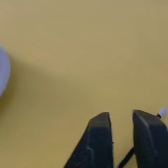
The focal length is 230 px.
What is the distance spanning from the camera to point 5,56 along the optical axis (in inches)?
6.92

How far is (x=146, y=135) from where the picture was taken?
73 millimetres

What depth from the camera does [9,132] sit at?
143 mm

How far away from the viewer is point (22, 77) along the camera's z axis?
0.588ft

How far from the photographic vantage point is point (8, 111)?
156 millimetres

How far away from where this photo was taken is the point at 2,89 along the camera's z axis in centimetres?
15.4

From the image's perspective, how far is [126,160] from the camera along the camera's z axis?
0.12 meters

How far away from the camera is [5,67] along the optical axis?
167 mm

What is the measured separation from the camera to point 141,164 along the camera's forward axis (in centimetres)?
7.6

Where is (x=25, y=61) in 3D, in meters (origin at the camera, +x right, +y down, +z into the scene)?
(-0.048, -0.019, 0.192)
